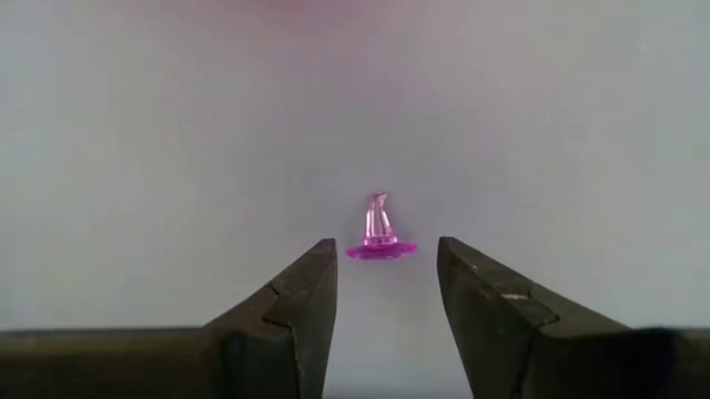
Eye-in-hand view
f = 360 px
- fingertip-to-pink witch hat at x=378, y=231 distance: 1.9 cm
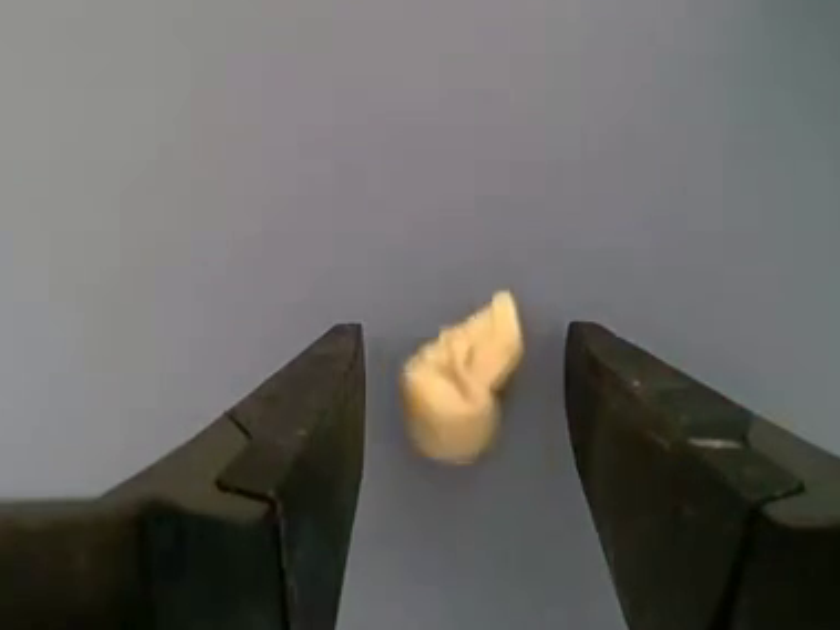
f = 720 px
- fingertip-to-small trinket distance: 0.5 cm
